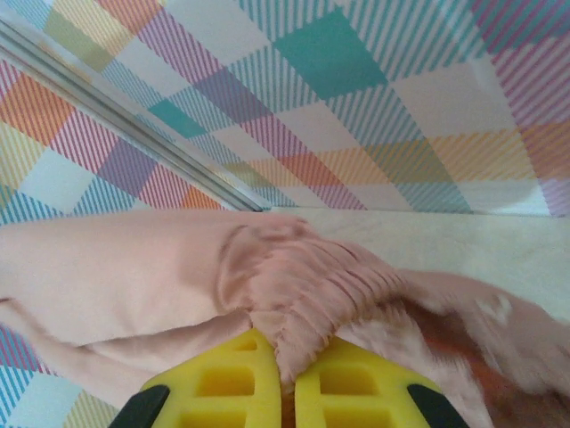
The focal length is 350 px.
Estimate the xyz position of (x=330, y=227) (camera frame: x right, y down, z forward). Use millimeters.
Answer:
(93, 23, 651)

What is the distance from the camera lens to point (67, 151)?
620 millimetres

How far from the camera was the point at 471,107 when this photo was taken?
32.0cm

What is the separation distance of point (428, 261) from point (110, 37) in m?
0.527

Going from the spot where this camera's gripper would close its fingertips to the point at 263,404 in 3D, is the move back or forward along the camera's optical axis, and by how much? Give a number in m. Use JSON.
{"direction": "back", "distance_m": 0.035}

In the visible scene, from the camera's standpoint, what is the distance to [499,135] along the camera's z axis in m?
0.336

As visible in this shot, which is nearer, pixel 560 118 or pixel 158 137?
pixel 560 118

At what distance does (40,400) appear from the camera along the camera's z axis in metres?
0.606

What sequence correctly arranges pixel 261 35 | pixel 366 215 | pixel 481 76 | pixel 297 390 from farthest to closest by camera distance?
pixel 366 215, pixel 261 35, pixel 481 76, pixel 297 390

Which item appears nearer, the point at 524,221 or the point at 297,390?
the point at 297,390

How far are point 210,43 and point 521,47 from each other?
296 mm

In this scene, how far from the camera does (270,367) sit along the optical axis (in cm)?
6.9

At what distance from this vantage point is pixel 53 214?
609 mm

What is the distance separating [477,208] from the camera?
1.527ft

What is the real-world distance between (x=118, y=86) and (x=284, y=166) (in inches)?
12.13

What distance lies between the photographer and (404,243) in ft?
1.737

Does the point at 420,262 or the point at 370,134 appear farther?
the point at 420,262

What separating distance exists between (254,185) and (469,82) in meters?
0.501

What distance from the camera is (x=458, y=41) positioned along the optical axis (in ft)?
0.878

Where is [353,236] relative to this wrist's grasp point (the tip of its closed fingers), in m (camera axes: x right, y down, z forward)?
(0.123, 0.002, 0.512)

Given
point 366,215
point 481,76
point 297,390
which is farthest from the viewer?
point 366,215

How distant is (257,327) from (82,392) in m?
0.742

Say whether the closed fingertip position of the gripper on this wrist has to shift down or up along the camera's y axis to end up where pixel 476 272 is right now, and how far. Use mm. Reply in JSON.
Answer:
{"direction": "down", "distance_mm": 37}

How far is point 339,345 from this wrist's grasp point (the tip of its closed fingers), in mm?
20

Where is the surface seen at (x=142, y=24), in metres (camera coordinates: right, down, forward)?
(-0.163, -0.223, 0.406)

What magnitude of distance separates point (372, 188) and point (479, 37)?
0.971ft

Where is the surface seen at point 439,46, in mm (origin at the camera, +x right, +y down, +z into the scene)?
(127, -135, 278)
